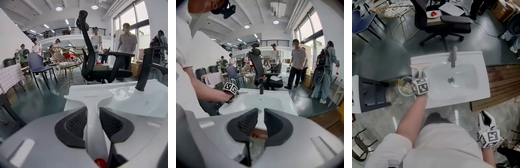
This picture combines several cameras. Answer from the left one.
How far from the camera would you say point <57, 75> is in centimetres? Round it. 200
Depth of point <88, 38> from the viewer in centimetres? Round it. 40
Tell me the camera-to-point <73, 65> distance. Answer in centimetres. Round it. 81
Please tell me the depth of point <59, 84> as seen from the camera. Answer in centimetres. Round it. 136
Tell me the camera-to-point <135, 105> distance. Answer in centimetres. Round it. 12
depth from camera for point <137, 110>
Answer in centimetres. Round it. 11
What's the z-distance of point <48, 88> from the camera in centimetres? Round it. 113
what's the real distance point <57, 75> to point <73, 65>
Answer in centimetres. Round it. 145
